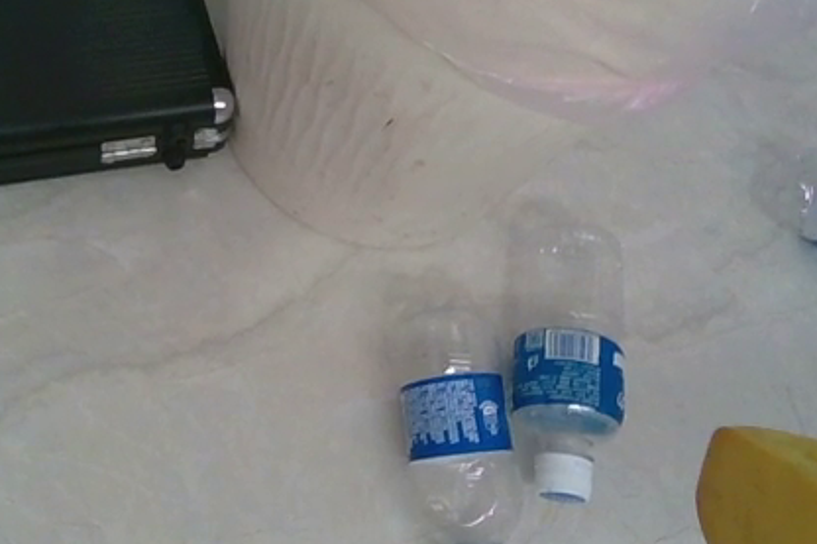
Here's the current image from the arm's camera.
Question: If this image is rotated 90 degrees clockwise, would the blue-capped bottle near <464, 468> end up below or above the gripper?
1: below 2: above
Answer: 1

Question: From the camera's view, which side of the gripper, right or left, is the same side the blue-capped bottle near <464, 468> is on?
1: right 2: left
Answer: 1

